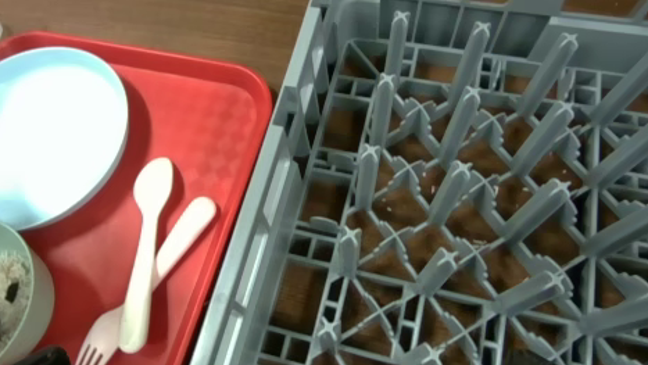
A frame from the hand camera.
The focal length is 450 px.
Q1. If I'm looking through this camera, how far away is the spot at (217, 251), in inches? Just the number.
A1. 12.7

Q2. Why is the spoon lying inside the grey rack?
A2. The spoon isn't in the grey rack; it's lying on top of a fork on the red tray.

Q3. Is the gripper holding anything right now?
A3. No, the gripper doesn't appear to be holding anything.

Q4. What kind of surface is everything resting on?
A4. A brown wooden surface

